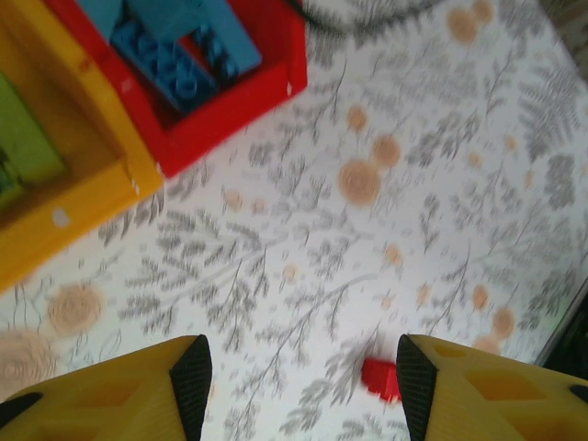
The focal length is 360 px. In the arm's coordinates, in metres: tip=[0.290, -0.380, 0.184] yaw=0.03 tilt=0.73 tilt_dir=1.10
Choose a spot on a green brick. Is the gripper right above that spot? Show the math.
Green brick: pixel (28, 138)
Spot straight below the gripper: (209, 310)
Error right in the picture ~ -0.102 m
Error up in the picture ~ 0.095 m
Picture right, in the arm's axes = (cos(yaw), sin(yaw)) = (cos(0.03), sin(0.03)) = (1.000, 0.030)
Picture up, in the arm's axes = (-sin(yaw), cos(yaw)) = (-0.030, 1.000)
Move = error right * picture right + error up * picture up = -0.102 * (1.000, 0.030) + 0.095 * (-0.030, 1.000) = (-0.105, 0.092) m
Target = tip + move = (0.290, -0.380) + (-0.105, 0.092) = (0.185, -0.288) m
Length of the move = sqrt((-0.105)**2 + 0.092**2) = 0.140 m
Lined up (within 0.02 m)? 0.140 >= 0.02, so no
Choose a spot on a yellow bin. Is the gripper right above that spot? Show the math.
Yellow bin: pixel (83, 211)
Spot straight below the gripper: (209, 310)
Error right in the picture ~ -0.074 m
Error up in the picture ~ 0.057 m
Picture right, in the arm's axes = (cos(yaw), sin(yaw)) = (cos(0.03), sin(0.03)) = (1.000, 0.030)
Picture up, in the arm's axes = (-sin(yaw), cos(yaw)) = (-0.030, 1.000)
Move = error right * picture right + error up * picture up = -0.074 * (1.000, 0.030) + 0.057 * (-0.030, 1.000) = (-0.076, 0.055) m
Target = tip + move = (0.290, -0.380) + (-0.076, 0.055) = (0.214, -0.325) m
Length of the move = sqrt((-0.076)**2 + 0.055**2) = 0.094 m
Lined up (within 0.02 m)? 0.094 >= 0.02, so no
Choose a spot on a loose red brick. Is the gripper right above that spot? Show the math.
Loose red brick: pixel (379, 378)
Spot straight below the gripper: (209, 310)
Error right in the picture ~ 0.121 m
Error up in the picture ~ -0.053 m
Picture right, in the arm's axes = (cos(yaw), sin(yaw)) = (cos(0.03), sin(0.03)) = (1.000, 0.030)
Picture up, in the arm's axes = (-sin(yaw), cos(yaw)) = (-0.030, 1.000)
Move = error right * picture right + error up * picture up = 0.121 * (1.000, 0.030) + (-0.053) * (-0.030, 1.000) = (0.123, -0.049) m
Target = tip + move = (0.290, -0.380) + (0.123, -0.049) = (0.413, -0.429) m
Length of the move = sqrt(0.123**2 + (-0.049)**2) = 0.132 m
Lined up (within 0.02 m)? 0.132 >= 0.02, so no
